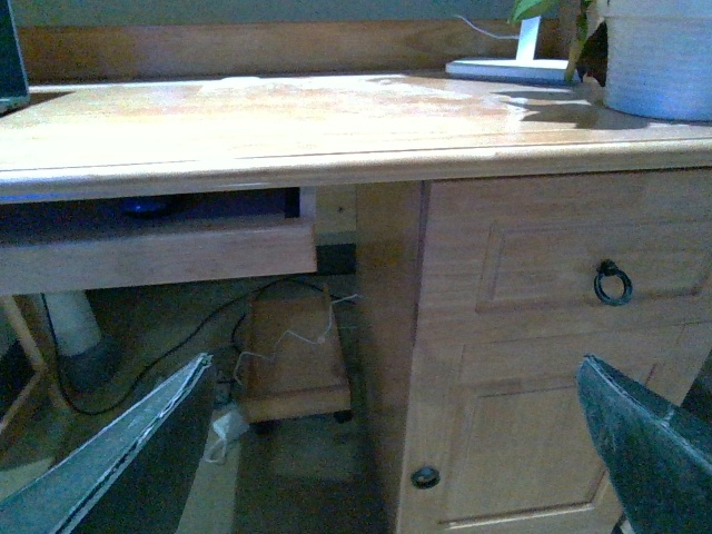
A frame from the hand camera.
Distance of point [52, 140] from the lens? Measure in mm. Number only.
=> 406
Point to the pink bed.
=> Not in view.
